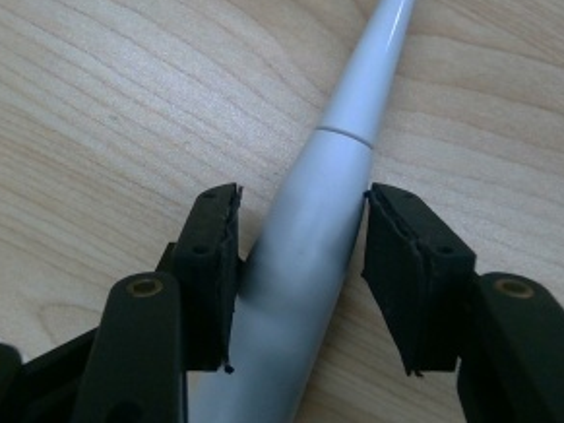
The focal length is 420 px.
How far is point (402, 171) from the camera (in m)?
0.118
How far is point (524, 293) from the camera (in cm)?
6.5
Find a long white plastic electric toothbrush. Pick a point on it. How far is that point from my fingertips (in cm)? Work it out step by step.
Where the fingertips would meet: at (301, 214), depth ≈ 11.2 cm
Long white plastic electric toothbrush: at (301, 253), depth ≈ 8.4 cm
Forward = object depth - fingertip depth = 8.4 - 11.2 = -2.8 cm
Right of the fingertips ≈ -0.2 cm
Down from the fingertips ≈ 0.6 cm
Total distance = √(forward² + right² + down²) = √((-2.8)² + (-0.2)² + 0.6²) = 2.9 cm
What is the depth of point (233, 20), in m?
0.127
